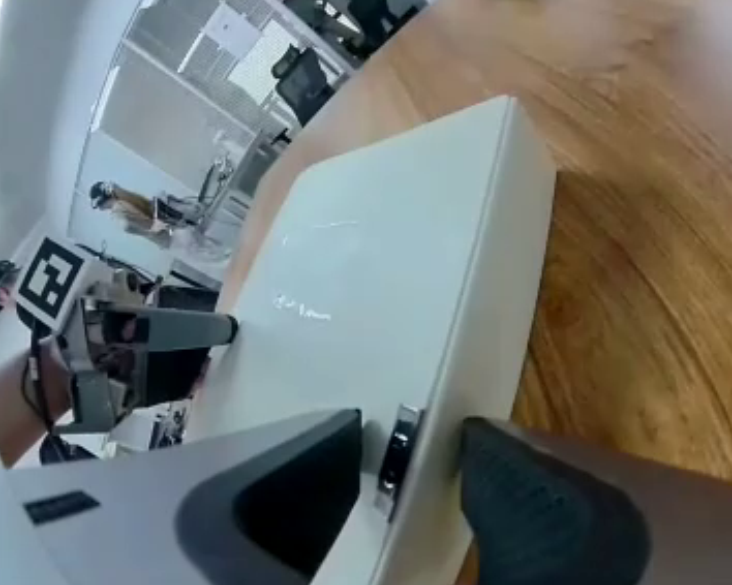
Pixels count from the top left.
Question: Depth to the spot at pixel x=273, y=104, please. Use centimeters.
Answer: 257.0 cm.

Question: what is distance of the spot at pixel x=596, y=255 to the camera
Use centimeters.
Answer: 11.9 cm.

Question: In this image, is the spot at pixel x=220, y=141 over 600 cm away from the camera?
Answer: No.

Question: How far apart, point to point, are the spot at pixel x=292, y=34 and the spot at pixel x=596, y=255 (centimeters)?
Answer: 295.3 cm.

